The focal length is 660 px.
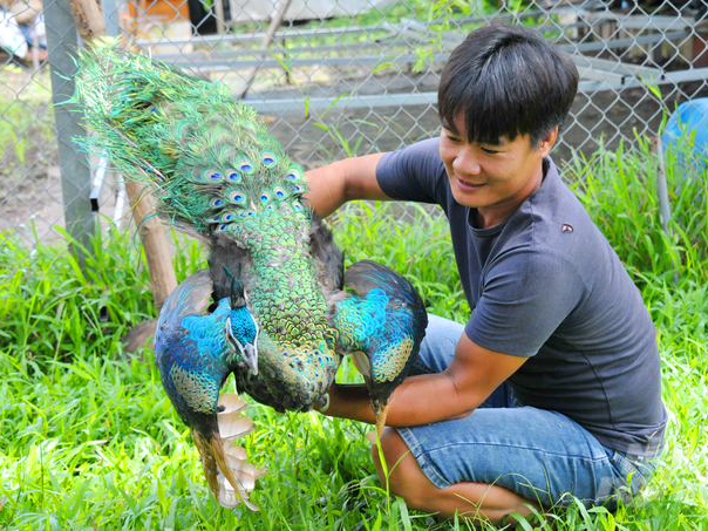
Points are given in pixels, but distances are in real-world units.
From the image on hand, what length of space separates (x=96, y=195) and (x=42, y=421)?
3.65 ft

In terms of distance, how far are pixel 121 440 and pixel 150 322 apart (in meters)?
0.64

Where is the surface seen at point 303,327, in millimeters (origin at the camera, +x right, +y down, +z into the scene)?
(-122, 149, 1572)

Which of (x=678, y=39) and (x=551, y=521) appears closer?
(x=551, y=521)

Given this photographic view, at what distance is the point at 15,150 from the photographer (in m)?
5.62

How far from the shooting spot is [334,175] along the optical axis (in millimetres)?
2202

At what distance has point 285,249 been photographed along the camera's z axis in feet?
5.46

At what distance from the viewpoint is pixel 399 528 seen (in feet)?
6.38

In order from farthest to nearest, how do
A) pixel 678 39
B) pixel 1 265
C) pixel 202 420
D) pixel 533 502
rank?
pixel 678 39 > pixel 1 265 > pixel 533 502 > pixel 202 420

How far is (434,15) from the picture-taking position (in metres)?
3.72

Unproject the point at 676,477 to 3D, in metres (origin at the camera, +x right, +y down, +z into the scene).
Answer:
(1.01, 0.67, 2.03)

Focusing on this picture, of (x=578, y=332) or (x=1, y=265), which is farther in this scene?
(x=1, y=265)

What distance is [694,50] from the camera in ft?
20.3

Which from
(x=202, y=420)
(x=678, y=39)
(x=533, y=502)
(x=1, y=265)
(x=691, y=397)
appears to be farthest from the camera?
(x=678, y=39)

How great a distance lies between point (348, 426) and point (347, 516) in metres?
0.43

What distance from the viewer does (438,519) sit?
203 cm

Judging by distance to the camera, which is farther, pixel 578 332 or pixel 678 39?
pixel 678 39

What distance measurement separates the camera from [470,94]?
161cm

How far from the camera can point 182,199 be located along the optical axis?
5.86 ft

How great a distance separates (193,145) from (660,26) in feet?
17.6

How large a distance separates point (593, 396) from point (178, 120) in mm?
1446

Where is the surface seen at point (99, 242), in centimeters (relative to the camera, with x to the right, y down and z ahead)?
(-124, -11, 322)

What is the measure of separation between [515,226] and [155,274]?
1.77 meters
